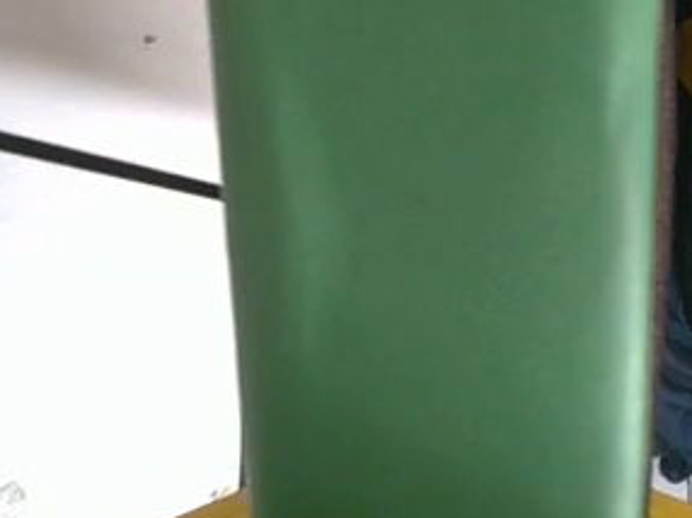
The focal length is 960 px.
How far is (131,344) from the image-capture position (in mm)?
217

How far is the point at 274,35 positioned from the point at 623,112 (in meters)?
0.017

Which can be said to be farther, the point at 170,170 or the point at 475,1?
the point at 170,170

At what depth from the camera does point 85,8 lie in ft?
0.687

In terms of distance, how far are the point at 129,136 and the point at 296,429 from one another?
0.177 meters

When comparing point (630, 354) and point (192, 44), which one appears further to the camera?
point (192, 44)

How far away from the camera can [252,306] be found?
49 mm

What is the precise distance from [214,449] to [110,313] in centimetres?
4.4

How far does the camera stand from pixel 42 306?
201 mm

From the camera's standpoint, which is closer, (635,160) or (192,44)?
(635,160)

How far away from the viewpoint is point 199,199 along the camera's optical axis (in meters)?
0.233

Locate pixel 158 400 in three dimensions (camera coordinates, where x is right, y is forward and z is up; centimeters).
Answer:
(-4.1, 22.2, -3.1)

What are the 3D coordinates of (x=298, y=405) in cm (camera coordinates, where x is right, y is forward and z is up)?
(-0.2, 4.9, -0.7)

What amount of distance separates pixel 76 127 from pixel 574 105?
0.177 m

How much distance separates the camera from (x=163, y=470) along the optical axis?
0.223m

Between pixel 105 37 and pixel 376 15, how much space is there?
18.2 cm

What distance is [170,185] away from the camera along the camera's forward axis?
0.226 meters

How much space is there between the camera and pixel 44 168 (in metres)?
0.201

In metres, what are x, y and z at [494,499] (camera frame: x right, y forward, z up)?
(0.008, 0.050, -0.012)

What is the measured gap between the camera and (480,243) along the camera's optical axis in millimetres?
47
